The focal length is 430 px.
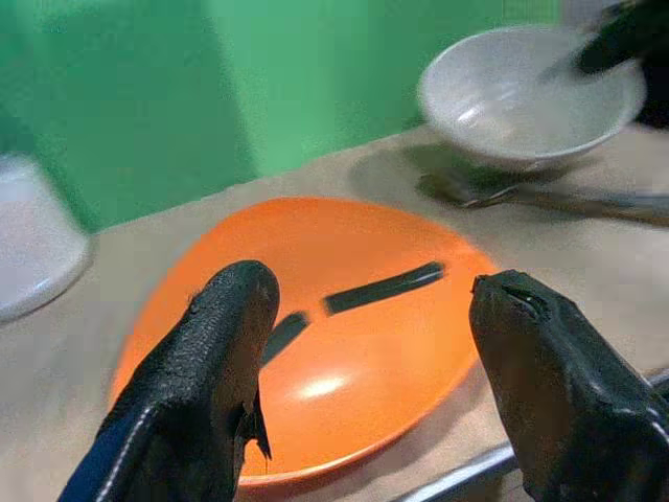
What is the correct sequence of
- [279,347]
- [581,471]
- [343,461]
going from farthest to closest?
[279,347]
[343,461]
[581,471]

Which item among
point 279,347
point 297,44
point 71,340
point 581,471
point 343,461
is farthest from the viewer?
point 297,44

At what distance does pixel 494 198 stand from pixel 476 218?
0.026 meters

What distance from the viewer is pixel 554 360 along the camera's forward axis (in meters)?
0.067

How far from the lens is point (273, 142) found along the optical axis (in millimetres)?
439

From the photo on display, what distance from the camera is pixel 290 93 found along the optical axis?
0.419 meters

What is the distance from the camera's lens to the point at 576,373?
0.063 metres

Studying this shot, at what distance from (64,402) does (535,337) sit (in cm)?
28.4

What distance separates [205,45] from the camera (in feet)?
1.211

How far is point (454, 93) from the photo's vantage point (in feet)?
1.378

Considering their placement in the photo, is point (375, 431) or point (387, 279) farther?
point (387, 279)

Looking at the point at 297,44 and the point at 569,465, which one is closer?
the point at 569,465

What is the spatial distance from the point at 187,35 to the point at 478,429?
0.366 m

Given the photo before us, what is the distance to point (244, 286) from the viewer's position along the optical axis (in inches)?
3.33

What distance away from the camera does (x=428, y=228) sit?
30.7 cm

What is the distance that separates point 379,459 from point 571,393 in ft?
0.522

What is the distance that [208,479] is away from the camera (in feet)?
0.216

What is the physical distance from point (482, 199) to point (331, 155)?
7.25 inches

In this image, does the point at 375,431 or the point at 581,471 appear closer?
the point at 581,471

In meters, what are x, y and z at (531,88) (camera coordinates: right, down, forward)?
(0.189, -0.157, 0.414)

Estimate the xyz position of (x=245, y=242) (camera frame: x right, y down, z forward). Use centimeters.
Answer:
(-7.5, -0.6, 34.6)

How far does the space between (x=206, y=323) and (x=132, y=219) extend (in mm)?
397

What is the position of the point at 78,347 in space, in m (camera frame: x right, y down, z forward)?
(-0.179, 0.068, 0.295)
